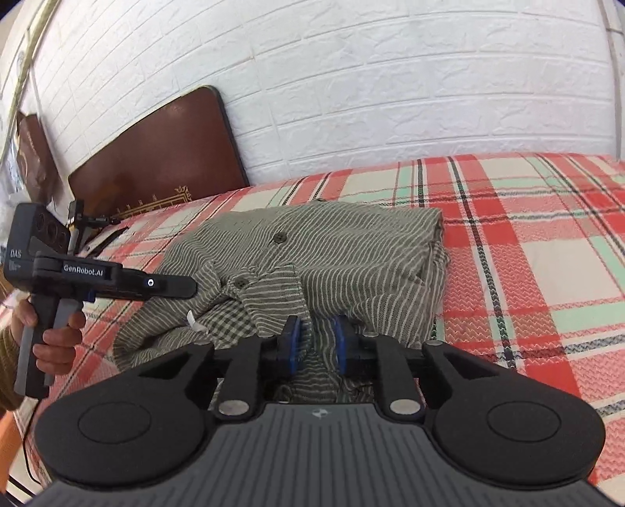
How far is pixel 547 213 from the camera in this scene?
0.24 metres

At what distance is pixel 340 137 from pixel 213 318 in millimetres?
430

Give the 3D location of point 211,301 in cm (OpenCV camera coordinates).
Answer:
(-7.8, 3.5, 19.8)

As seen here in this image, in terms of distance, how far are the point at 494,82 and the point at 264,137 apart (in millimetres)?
448

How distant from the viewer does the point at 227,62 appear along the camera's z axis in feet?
1.55

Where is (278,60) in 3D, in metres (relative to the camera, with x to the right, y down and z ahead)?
(-0.076, -0.354, 0.452)

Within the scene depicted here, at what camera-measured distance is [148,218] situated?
0.66 meters

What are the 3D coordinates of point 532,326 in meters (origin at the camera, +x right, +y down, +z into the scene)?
(0.141, 0.049, 0.153)

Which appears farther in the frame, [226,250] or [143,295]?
[226,250]

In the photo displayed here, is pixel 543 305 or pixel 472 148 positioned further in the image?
pixel 472 148

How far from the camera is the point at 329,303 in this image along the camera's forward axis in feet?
0.53

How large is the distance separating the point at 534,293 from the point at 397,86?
40.4 cm

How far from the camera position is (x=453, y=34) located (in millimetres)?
344

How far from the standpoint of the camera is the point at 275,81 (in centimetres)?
47.9

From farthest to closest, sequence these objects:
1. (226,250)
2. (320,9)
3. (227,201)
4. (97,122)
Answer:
1. (97,122)
2. (227,201)
3. (320,9)
4. (226,250)

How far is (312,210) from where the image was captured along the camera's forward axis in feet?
0.86

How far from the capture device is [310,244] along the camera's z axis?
0.22 meters

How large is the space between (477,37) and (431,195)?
1.030ft

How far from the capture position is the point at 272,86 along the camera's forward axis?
486 millimetres

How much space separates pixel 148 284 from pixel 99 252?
560 mm

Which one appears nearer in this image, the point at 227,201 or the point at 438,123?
the point at 438,123

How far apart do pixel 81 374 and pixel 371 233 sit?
1.103 ft

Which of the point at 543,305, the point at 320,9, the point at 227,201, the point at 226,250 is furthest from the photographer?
the point at 227,201
